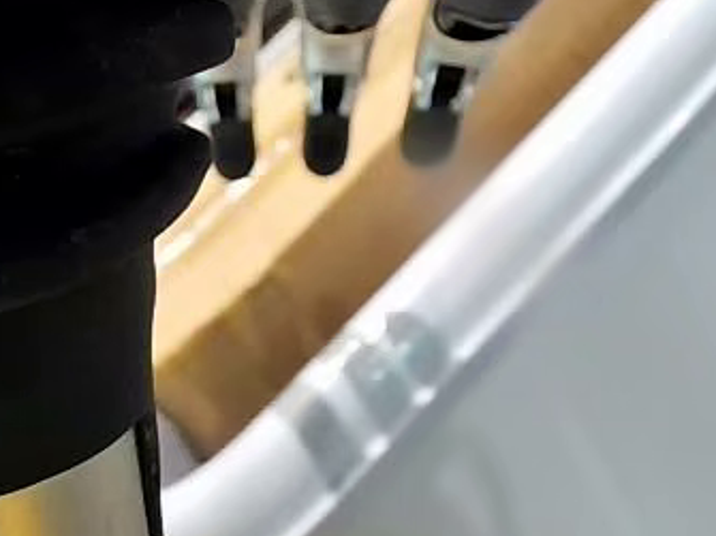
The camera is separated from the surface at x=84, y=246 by 5.1 centimeters.
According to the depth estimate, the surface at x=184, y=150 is 6.4 centimeters from the camera.
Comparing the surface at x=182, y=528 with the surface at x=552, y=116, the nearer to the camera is the surface at x=182, y=528.
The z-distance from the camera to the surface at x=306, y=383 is 18.5 centimeters.
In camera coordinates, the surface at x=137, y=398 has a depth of 6.8 centimeters.
